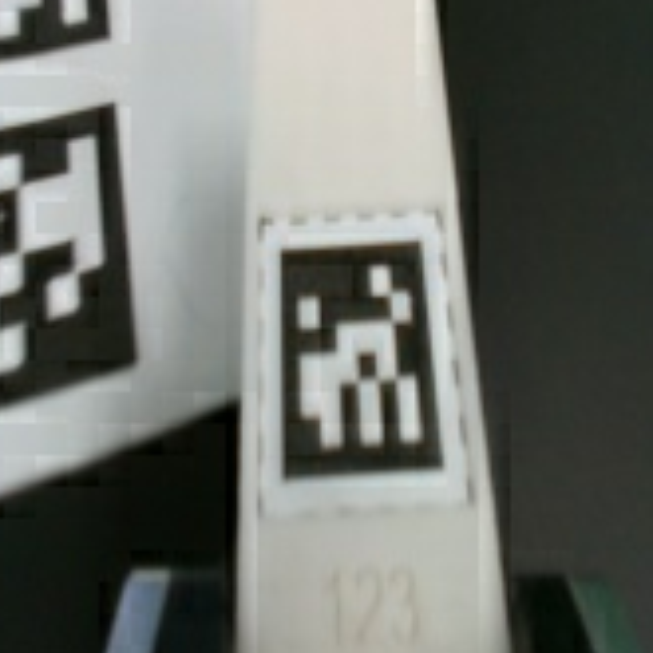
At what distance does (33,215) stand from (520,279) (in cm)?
12.2

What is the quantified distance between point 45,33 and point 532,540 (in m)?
0.147

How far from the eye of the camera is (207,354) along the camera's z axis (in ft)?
0.478

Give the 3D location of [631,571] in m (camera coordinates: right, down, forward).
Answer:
(0.066, 0.030, 0.137)

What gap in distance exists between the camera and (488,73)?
0.183 m

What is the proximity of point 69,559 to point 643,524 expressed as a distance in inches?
4.87

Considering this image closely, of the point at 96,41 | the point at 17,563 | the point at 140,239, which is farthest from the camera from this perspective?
the point at 96,41

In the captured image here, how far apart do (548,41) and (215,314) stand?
113mm

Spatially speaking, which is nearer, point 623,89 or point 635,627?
point 635,627

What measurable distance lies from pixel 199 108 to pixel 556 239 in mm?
97

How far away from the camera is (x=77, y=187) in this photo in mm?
158

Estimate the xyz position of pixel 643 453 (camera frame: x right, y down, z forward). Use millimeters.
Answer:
(74, 17, 147)

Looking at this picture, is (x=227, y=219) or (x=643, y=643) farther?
(x=227, y=219)

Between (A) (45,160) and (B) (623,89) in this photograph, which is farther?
(B) (623,89)

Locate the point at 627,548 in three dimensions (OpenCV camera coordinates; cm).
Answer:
(6.6, 2.7, 13.9)

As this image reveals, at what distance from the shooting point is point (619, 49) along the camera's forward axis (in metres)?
0.191

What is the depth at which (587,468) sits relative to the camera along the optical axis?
144mm

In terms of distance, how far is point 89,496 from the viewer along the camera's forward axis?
133mm

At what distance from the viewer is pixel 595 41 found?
19.1cm

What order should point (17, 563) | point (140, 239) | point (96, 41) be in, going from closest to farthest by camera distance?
point (17, 563), point (140, 239), point (96, 41)

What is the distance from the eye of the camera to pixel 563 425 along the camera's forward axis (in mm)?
147

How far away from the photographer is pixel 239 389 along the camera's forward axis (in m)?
0.143

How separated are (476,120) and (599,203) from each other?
0.035 meters
